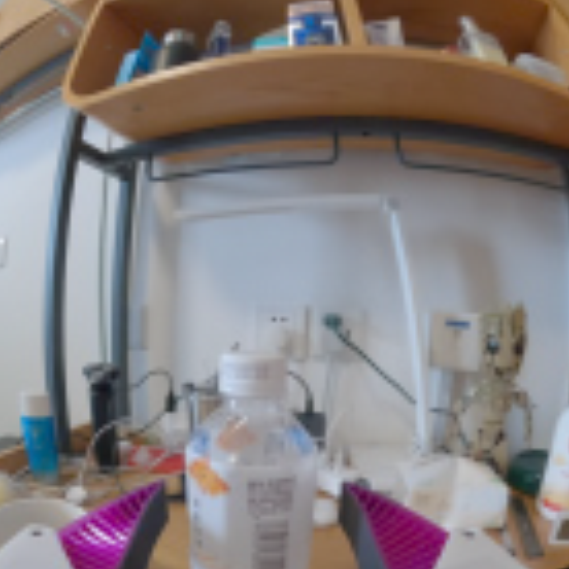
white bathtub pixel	no white bathtub in this image
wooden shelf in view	yes
